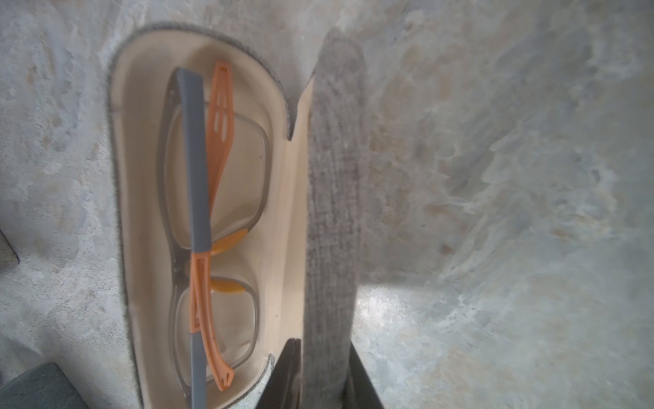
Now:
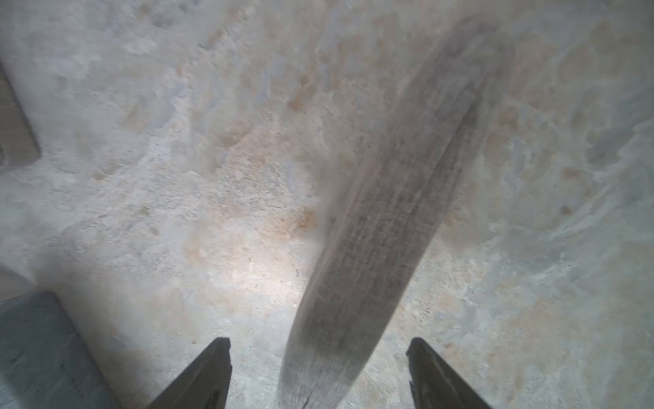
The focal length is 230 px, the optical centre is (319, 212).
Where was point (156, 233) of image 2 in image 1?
[104, 310]
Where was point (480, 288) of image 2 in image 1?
[383, 341]
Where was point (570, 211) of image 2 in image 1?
[451, 249]
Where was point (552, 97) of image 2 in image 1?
[387, 134]
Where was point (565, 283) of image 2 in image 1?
[475, 329]
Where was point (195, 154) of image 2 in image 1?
[110, 244]
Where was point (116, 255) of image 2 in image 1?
[85, 332]
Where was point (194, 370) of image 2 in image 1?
on the gripper
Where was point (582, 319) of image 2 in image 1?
[510, 367]
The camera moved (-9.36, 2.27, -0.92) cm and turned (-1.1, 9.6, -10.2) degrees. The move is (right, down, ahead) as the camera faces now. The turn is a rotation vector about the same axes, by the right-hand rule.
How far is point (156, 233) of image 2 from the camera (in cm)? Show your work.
Same point in image 1: (104, 310)
Lens distortion: small
With the camera's turn undone = (104, 310) rotated by (1.1, -9.6, 10.2) degrees = (2, 273)
Disparity in x = 2 − 156 = -154 px
Pixels from centre = 2 − 319 = -317 px
Depth = (focal length × move right − pixels from centre × move ahead) ÷ disparity = (230 × (-9.36) − (-317) × (-0.92)) ÷ (-154) = (-2152.8 − 291.64) ÷ (-154) = -2444.44 ÷ (-154) = 15.9 cm
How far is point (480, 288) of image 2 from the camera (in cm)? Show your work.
Same point in image 1: (383, 341)
Lens distortion: small, but non-square pixels can throw off triangulation
Depth by eye ≈ 13.6 cm
